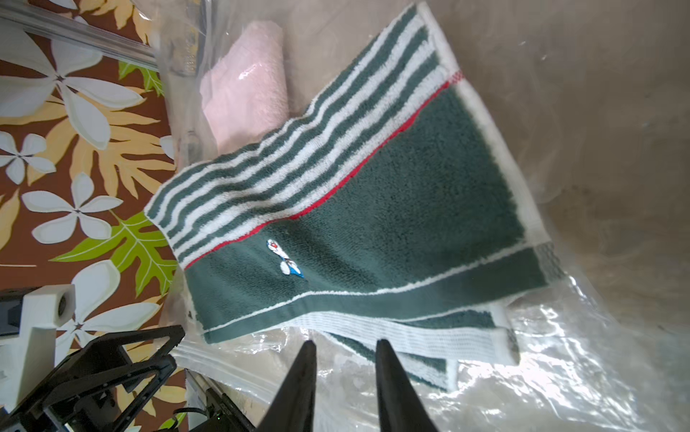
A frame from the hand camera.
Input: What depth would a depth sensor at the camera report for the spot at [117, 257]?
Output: 58cm
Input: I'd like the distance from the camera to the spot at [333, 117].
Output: 16cm
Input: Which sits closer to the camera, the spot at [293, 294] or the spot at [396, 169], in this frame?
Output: the spot at [396, 169]
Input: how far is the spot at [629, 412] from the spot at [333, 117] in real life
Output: 20cm
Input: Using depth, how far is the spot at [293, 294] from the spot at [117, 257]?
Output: 61cm
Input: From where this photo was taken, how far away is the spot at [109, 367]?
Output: 26cm
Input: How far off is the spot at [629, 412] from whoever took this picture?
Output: 11cm
